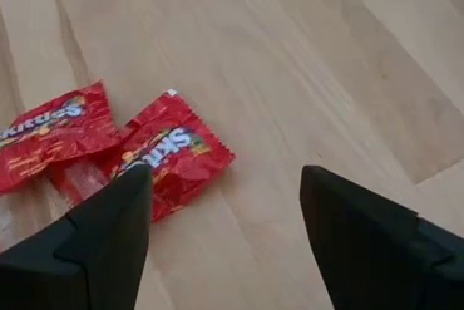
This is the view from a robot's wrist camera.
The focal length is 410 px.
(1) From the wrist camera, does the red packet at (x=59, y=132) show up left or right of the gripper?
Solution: Left
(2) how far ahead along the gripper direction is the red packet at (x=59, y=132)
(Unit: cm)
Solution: 12.0 centimeters
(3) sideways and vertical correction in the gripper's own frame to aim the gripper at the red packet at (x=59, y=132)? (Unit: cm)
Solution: Left by 8.8 centimeters and down by 4.0 centimeters
